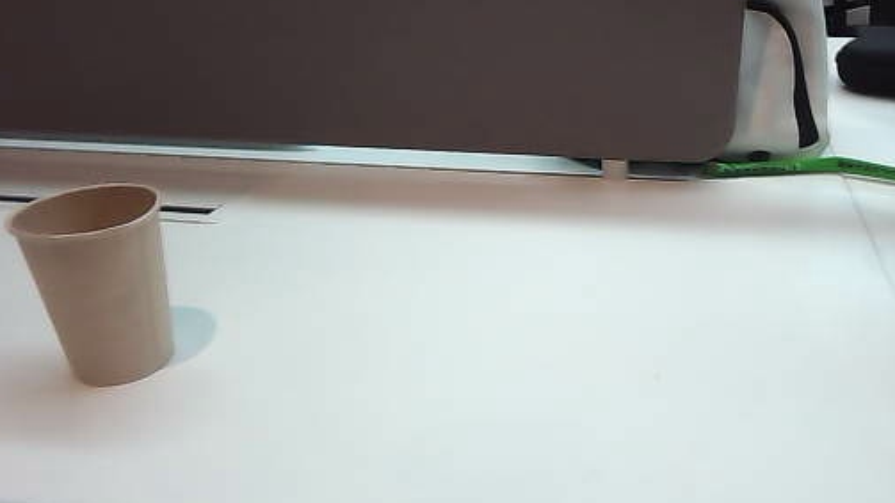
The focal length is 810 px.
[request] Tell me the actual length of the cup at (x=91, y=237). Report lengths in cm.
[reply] 10.8 centimetres
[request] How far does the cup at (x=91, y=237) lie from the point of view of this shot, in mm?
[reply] 394 millimetres
